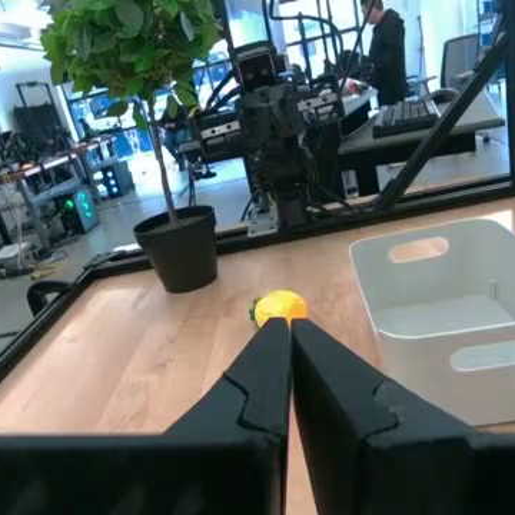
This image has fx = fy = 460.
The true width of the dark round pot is 9.3 cm.
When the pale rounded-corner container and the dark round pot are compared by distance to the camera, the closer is the pale rounded-corner container.
